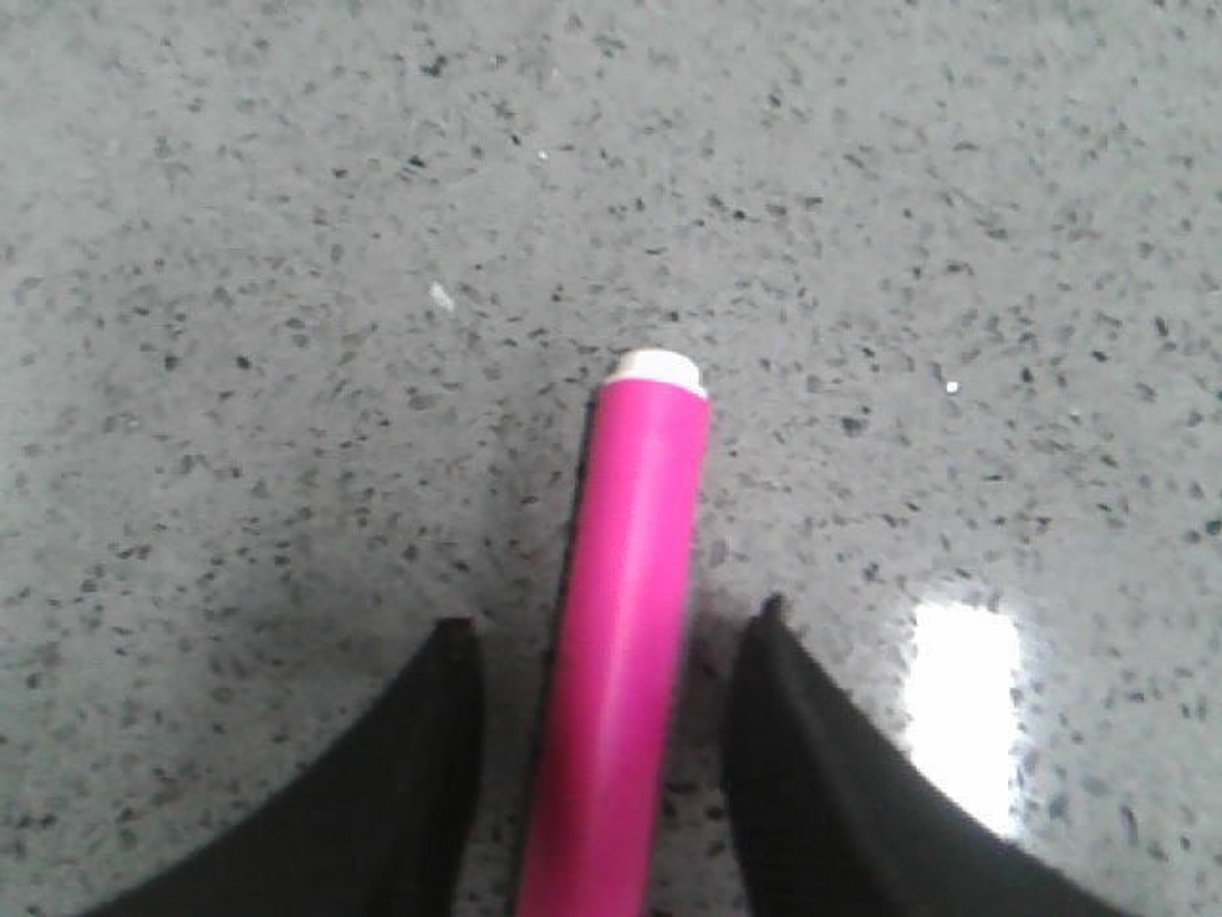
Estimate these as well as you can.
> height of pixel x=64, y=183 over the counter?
Its height is 0.0 centimeters.
